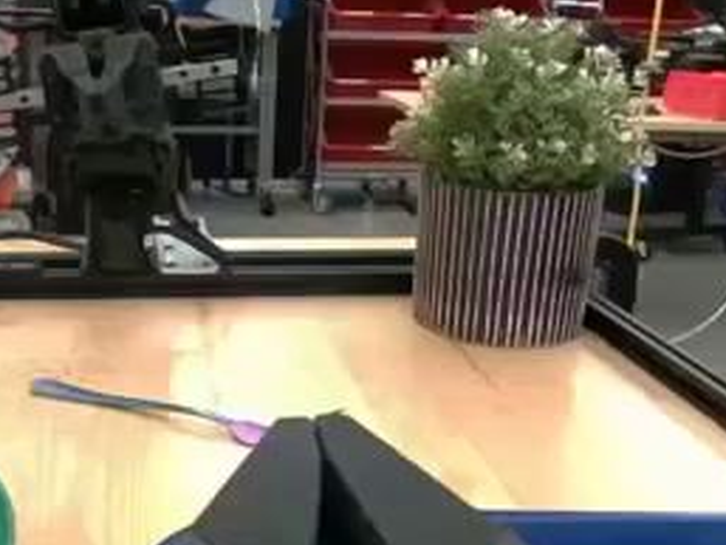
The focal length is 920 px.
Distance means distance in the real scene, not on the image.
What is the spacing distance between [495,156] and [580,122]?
5.6 cm

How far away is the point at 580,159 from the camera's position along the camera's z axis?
610mm

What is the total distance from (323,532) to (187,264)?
2.190ft

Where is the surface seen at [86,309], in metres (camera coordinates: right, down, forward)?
(-0.212, 0.028, 0.675)

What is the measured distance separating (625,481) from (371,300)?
0.945ft

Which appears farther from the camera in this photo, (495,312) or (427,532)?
(495,312)

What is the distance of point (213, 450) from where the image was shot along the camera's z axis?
0.48 m

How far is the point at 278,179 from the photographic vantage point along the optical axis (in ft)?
12.42

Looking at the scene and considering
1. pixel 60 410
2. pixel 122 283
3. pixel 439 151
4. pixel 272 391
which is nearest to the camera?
pixel 60 410

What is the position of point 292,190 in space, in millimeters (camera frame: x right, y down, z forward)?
(-302, -335, 3776)

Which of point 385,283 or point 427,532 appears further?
point 385,283

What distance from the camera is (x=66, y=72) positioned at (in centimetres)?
52.0

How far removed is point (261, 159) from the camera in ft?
11.67

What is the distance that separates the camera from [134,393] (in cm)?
54.3

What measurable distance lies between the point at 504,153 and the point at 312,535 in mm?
552

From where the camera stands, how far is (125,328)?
64.3cm

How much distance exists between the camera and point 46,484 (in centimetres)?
43.5

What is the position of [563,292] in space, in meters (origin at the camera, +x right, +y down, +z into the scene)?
(0.134, 0.014, 0.660)

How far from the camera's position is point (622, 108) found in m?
0.64

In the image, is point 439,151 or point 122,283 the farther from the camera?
point 122,283

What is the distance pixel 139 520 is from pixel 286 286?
13.55 inches

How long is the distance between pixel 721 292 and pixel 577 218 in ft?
9.76

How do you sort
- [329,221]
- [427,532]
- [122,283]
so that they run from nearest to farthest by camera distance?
[427,532] → [122,283] → [329,221]
